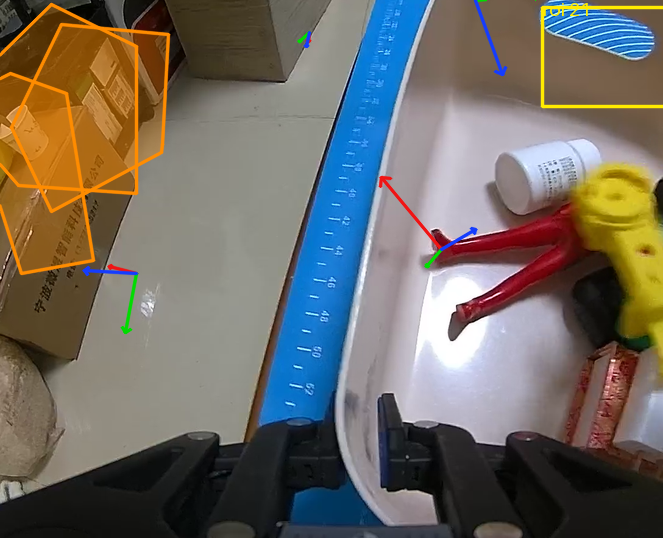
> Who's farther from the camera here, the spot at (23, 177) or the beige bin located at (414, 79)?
the spot at (23, 177)
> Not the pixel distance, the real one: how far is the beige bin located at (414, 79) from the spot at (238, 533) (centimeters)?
approximately 15.0 centimeters
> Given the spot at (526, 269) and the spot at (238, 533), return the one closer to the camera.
the spot at (238, 533)
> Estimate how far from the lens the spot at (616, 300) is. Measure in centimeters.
approximately 19.7 centimeters
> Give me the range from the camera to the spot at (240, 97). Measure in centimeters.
approximately 96.1 centimeters
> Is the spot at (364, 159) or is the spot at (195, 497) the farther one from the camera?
the spot at (364, 159)
